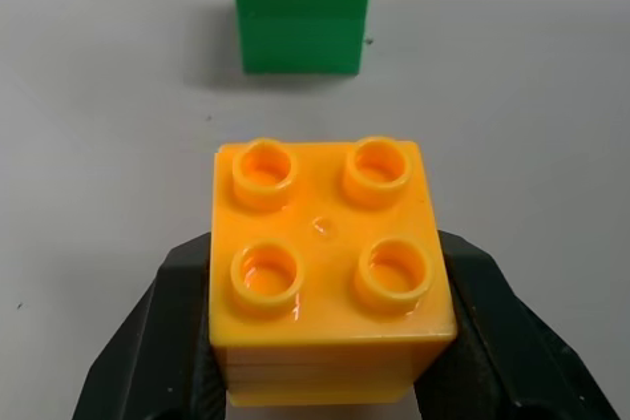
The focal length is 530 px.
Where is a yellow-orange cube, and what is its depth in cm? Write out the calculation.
Pixel: (331, 310)
Endpoints: (211, 274), (444, 268)
Apparent span = √((444 − 211)² + (274 − 268)²) = 233 px
Actual span ≈ 3.3 cm
Depth = focal length × actual span ÷ apparent span = 530 × 3.3 ÷ 233 = 7.5 cm
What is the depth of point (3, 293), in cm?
11.6
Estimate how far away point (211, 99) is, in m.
0.141
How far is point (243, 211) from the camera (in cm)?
7.8
